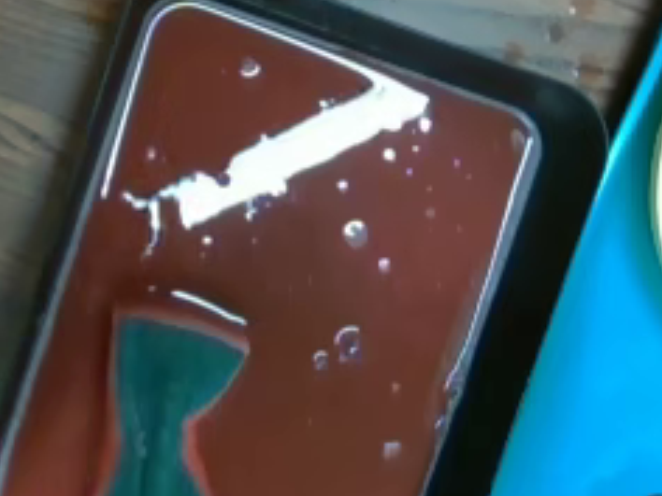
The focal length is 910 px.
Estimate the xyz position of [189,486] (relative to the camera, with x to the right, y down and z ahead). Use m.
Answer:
(-0.058, 0.096, 0.366)

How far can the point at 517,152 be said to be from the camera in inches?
15.26

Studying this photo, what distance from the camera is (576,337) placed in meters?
0.407

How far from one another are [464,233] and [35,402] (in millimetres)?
186

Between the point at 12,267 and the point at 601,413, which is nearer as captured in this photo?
the point at 12,267

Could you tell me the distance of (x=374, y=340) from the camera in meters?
0.382

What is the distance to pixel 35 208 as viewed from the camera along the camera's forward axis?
345mm

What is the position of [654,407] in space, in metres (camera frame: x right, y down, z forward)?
(0.136, 0.068, 0.419)

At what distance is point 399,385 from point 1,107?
0.196 metres

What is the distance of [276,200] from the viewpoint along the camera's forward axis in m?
0.365

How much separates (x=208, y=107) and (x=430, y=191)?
96mm

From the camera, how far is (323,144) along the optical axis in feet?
1.206

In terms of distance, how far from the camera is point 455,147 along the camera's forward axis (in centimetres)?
38.1

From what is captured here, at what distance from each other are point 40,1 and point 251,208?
0.116 meters

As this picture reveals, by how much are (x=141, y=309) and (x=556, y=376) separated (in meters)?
0.178

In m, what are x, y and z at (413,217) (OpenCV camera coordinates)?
(0.032, -0.013, 0.380)

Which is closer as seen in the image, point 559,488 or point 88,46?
point 88,46

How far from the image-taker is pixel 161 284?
35.7cm

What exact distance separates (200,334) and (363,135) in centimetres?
10.3

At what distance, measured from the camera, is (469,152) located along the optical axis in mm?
383

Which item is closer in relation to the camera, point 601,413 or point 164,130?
point 164,130
